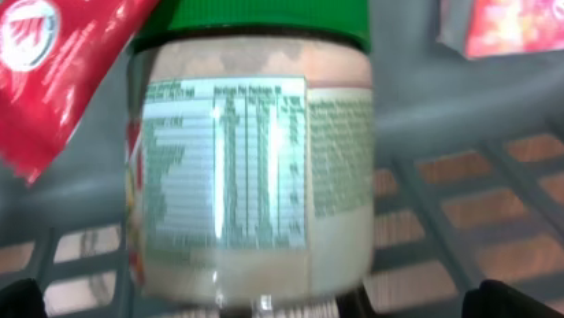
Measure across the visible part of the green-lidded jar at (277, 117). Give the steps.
Real size ≈ 5.5 cm
Edges: (130, 117), (371, 117)
Apparent size = 371 − 130 = 241 px
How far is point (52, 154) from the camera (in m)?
0.078
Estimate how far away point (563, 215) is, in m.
0.143
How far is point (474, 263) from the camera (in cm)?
13.6
